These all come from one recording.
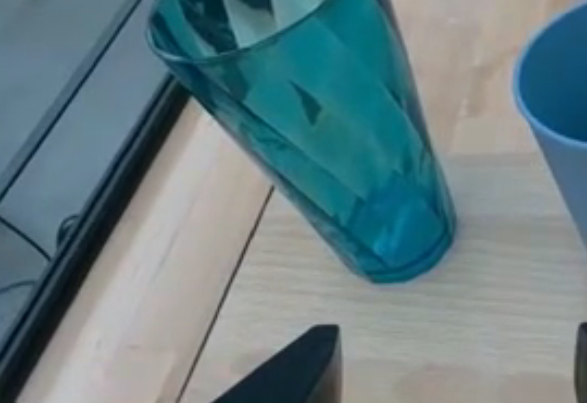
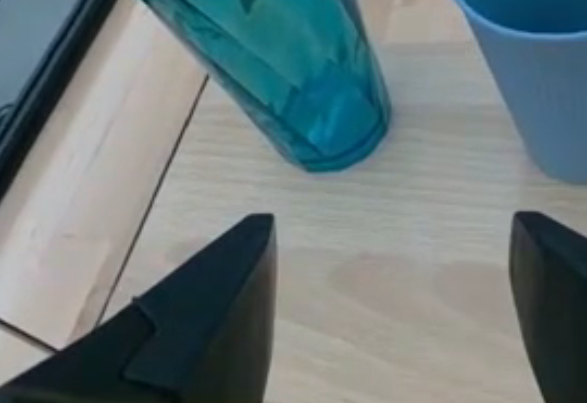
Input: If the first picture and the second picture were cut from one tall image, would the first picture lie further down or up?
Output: up
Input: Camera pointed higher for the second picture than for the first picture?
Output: no
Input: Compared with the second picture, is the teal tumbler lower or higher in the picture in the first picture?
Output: lower
